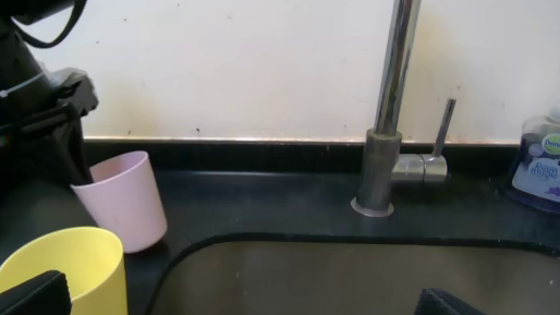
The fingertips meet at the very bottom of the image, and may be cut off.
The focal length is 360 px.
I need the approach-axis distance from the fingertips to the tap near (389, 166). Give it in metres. 0.275 m
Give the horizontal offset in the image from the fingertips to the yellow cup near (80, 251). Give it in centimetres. left by 12.6 cm
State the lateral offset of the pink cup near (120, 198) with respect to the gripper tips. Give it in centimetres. left by 10.9 cm
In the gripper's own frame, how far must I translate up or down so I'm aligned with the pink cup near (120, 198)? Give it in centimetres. down by 8.9 cm
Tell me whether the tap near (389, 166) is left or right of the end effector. right
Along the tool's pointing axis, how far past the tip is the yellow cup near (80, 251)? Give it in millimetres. 139 mm
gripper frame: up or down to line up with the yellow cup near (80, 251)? down
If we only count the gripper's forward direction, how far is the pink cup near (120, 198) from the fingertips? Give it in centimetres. 19.0 cm
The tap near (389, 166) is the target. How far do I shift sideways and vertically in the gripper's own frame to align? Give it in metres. right by 0.154 m, down by 0.099 m
